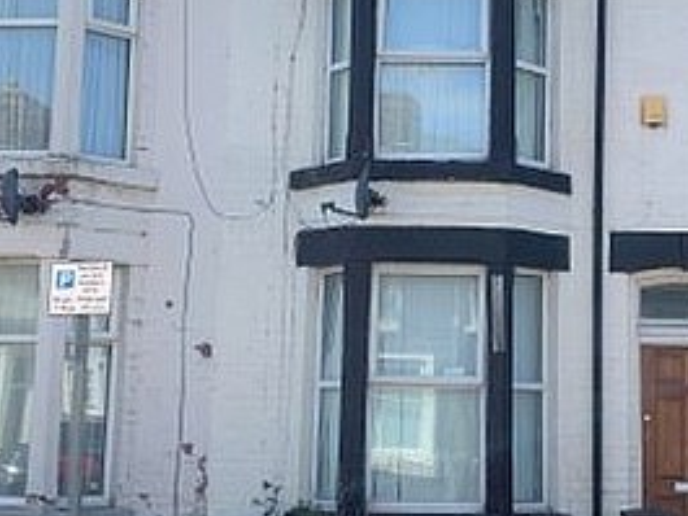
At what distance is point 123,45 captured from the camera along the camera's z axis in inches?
495

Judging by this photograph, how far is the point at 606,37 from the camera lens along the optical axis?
12.2m

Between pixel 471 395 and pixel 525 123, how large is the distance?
2.46 m

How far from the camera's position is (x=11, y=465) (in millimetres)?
11964

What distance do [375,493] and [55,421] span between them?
8.82 feet

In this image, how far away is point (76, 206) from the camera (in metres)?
11.8

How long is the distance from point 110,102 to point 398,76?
2.57 meters

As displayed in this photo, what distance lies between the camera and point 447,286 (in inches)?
464

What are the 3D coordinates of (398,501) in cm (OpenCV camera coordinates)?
(46, 203, 1163)

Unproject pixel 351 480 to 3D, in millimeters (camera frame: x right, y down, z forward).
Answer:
(73, 1828, 11460)

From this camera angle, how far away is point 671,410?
1208 cm

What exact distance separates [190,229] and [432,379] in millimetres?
2543

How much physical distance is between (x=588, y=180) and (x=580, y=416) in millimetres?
2075

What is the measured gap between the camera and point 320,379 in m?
12.1

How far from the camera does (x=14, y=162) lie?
39.2ft

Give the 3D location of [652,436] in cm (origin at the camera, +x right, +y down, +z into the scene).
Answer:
(272, 159, 1205)

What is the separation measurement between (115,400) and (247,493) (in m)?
1.39

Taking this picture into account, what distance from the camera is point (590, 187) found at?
39.6 ft
